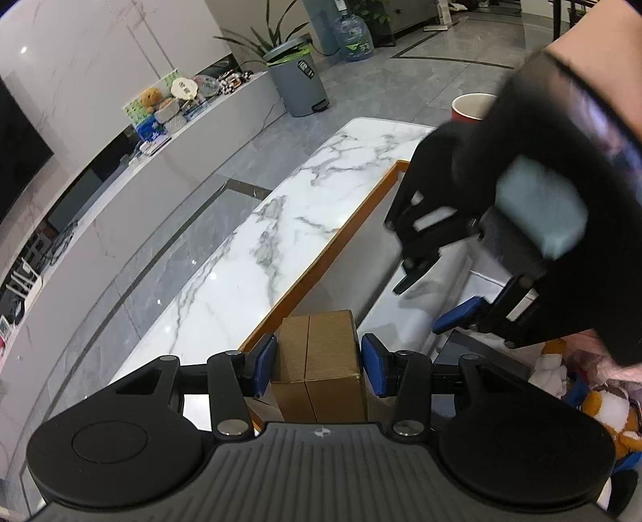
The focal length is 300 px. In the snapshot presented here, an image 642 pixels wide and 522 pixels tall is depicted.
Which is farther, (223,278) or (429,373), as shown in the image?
(223,278)

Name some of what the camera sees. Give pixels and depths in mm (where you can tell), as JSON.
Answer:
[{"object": "marble table", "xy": [281, 225], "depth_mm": 372}, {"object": "orange-rimmed white tray", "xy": [353, 225]}, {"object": "red cup", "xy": [468, 107], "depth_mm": 268}, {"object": "brown cardboard box", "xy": [321, 361], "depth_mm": 127}]

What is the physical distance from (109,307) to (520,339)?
1417 mm

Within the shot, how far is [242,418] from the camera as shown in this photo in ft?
0.212

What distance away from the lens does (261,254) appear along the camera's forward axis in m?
0.351

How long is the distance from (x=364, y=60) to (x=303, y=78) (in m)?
0.827

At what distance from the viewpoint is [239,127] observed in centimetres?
136.4

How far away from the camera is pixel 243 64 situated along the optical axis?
1376 mm

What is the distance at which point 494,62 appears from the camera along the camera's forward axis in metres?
1.299

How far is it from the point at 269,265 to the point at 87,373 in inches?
45.42

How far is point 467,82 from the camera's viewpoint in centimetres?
120.2

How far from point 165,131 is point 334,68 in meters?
1.254

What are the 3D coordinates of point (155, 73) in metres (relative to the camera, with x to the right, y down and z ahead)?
(-0.838, -0.980, 1.103)

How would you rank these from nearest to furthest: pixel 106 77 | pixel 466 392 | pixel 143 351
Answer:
pixel 466 392 → pixel 143 351 → pixel 106 77

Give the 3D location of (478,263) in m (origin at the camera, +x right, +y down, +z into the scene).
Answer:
(0.147, -0.006, 0.258)

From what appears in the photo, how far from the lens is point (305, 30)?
1.515m

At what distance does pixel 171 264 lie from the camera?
107.2cm

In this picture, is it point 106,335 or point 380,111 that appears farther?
point 380,111
